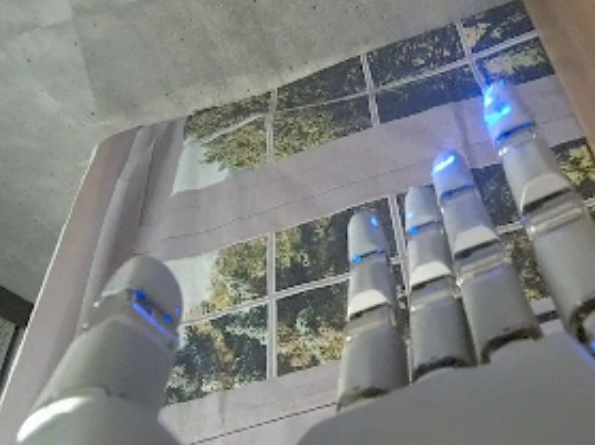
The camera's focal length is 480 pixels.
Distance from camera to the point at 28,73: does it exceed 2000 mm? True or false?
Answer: False.
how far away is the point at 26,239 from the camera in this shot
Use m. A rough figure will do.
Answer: 1.43 m.
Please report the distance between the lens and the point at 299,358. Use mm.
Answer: 630 mm.
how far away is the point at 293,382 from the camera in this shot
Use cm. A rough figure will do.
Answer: 61 cm.
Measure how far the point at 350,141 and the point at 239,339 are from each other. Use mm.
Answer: 360 mm.
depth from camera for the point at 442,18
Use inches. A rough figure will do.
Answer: 37 in.
